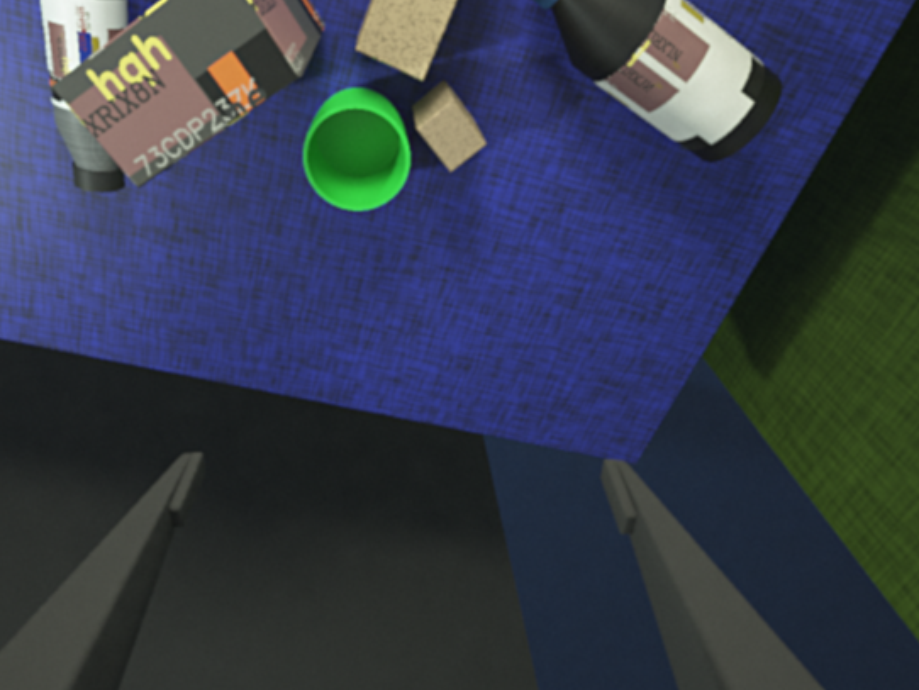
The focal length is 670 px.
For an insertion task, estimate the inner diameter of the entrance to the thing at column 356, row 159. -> 58 mm
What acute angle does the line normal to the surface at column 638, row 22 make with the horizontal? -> 80 deg
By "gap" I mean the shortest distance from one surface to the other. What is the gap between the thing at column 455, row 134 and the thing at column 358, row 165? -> 8 mm
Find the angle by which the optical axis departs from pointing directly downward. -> 32 deg
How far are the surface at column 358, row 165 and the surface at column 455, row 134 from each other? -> 84 mm
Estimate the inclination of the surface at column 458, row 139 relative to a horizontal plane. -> 0 deg
